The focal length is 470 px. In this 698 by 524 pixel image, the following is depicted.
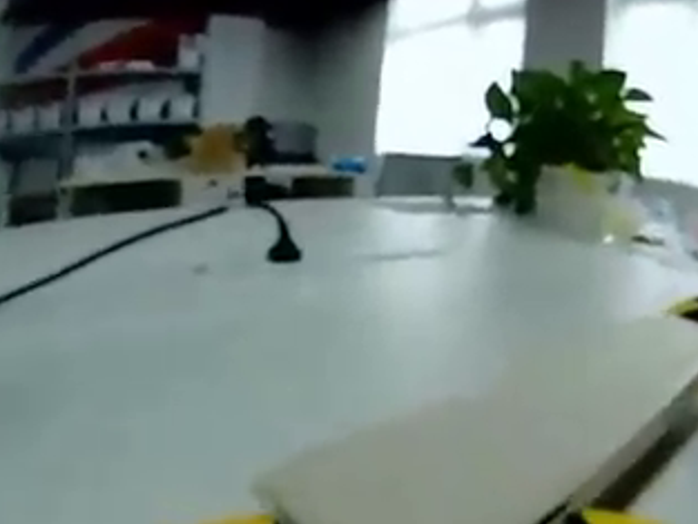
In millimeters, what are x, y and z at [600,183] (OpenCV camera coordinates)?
(468, -160, 784)

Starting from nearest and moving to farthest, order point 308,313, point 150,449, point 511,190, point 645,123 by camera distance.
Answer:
1. point 150,449
2. point 308,313
3. point 645,123
4. point 511,190

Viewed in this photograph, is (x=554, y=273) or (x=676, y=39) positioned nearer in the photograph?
(x=554, y=273)

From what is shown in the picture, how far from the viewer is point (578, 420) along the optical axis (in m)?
0.13

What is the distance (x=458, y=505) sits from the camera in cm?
9.4

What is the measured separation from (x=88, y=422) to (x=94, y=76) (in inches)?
193.14

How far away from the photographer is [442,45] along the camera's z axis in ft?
11.59

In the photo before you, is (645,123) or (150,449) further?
(645,123)

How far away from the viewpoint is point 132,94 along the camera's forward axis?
4.17 m

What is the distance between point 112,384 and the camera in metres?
0.22

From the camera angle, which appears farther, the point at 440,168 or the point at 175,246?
the point at 440,168

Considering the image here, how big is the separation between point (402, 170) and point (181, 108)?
292.1 cm

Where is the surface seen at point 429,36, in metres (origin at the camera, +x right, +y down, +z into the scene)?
(0.610, -1.962, 3.666)

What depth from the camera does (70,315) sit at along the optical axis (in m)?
0.31

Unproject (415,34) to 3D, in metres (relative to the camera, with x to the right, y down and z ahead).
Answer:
(0.513, -2.047, 3.801)

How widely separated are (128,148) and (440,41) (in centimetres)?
254.0

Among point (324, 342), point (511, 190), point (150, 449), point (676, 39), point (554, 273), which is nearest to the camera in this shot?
point (150, 449)

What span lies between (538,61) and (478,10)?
814 mm

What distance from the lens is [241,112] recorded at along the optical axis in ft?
16.00

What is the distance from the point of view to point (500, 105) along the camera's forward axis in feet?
3.21

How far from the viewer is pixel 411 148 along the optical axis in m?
3.92

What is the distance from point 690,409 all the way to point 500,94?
0.92 meters

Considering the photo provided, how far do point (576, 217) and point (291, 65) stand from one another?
5009 millimetres
